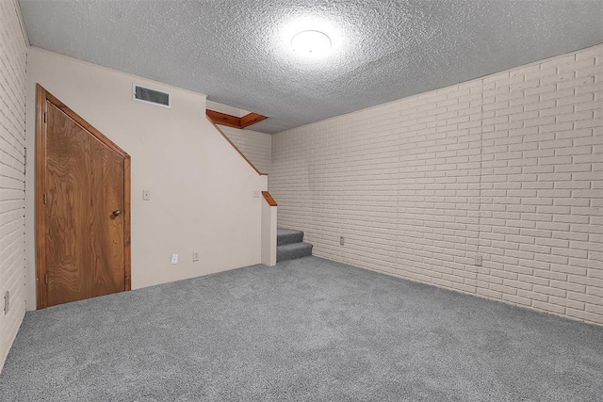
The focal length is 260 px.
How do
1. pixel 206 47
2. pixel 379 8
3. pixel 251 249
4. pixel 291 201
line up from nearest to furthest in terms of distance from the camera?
pixel 379 8 → pixel 206 47 → pixel 251 249 → pixel 291 201

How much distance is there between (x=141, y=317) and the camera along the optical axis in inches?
92.0

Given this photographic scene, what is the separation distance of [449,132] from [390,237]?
62.2 inches

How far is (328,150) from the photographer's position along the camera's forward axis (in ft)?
15.3

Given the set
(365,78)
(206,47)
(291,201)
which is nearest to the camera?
(206,47)

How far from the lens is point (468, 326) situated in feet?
7.52

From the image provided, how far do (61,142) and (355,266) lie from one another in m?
3.92

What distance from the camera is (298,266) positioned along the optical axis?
13.4 ft

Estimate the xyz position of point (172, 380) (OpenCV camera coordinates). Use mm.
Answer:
(-750, 1050, 1542)

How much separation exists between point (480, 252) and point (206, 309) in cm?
300

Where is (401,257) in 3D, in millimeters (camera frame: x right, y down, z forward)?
(1397, 787, 3680)

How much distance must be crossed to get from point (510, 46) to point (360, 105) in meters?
1.88

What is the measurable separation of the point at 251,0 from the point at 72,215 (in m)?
2.57

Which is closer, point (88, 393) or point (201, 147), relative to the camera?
point (88, 393)

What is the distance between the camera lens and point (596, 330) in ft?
7.29

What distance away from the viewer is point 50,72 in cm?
254

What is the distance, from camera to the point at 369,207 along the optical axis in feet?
13.4

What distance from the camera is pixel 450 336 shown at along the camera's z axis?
2.11 metres

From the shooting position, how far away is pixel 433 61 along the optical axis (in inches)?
103

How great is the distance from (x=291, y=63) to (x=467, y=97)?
6.79ft

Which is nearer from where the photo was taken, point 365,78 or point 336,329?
point 336,329

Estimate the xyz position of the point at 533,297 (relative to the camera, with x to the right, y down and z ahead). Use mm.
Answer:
(2314, 967, 2633)
